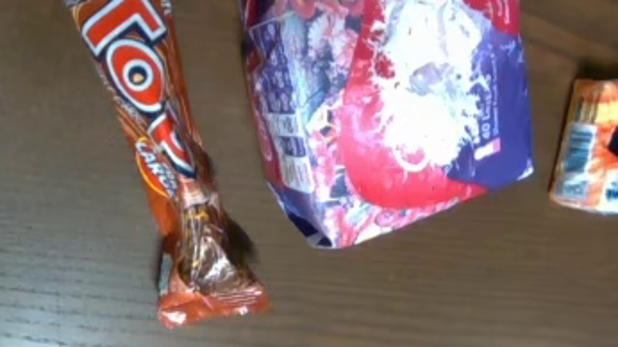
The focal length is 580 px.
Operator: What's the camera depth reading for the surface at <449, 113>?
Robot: 259 millimeters
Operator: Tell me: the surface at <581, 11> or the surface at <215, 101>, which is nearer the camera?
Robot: the surface at <215, 101>
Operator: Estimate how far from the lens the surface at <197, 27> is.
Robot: 268 millimeters
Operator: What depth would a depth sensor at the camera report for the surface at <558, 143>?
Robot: 374 millimeters
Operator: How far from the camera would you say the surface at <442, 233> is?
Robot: 347 millimeters
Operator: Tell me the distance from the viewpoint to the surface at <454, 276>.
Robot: 356 millimeters
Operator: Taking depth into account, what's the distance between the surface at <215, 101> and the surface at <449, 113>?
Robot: 106 millimeters
